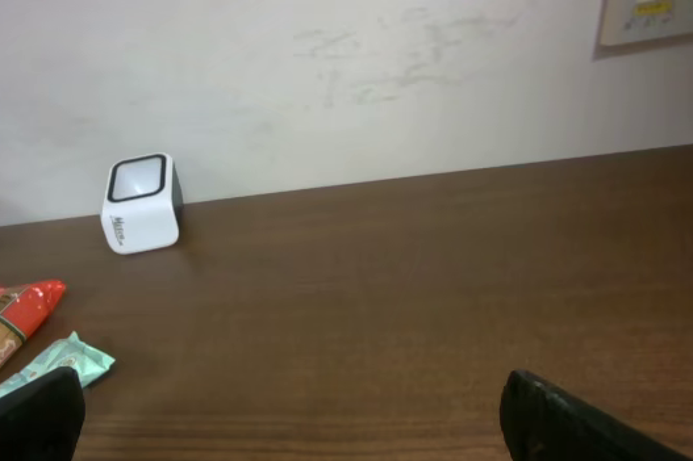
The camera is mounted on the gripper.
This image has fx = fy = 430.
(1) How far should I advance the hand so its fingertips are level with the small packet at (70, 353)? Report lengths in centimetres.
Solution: 18.9 cm more.
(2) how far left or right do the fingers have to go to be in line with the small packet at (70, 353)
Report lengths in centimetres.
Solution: 17.2 cm to the left, approximately.
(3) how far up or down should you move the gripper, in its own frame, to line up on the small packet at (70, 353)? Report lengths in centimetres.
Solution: It's 15.0 cm down in the gripper's frame.
